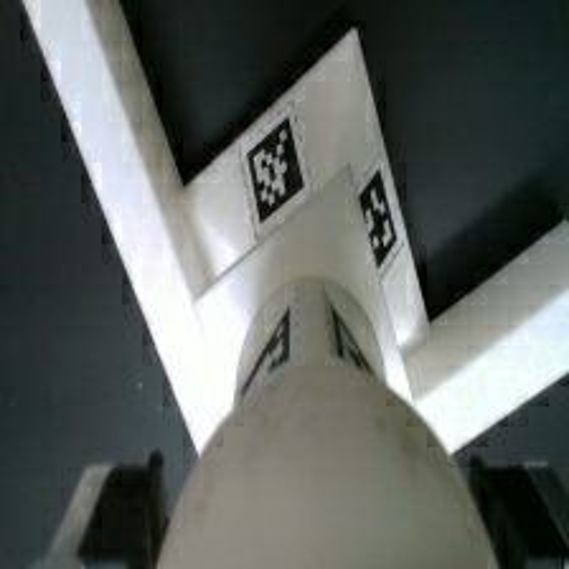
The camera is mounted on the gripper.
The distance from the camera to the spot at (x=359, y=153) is 0.167 m.
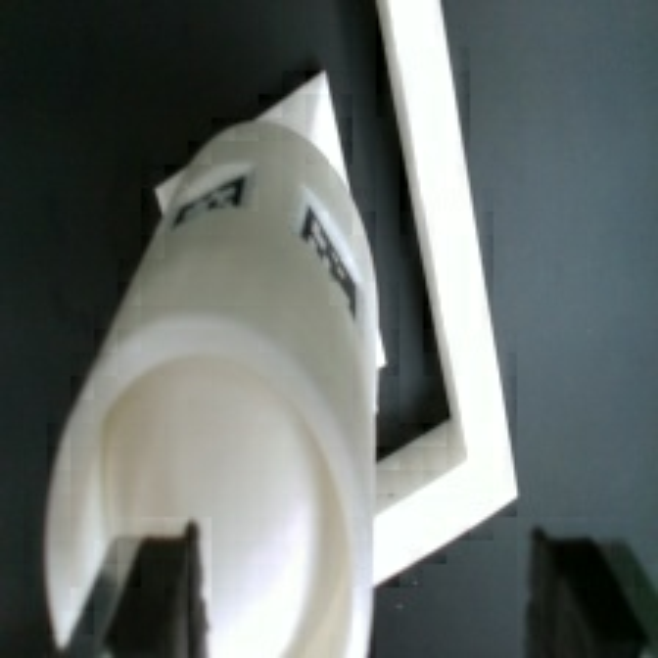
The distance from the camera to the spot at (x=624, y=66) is 0.225 m.
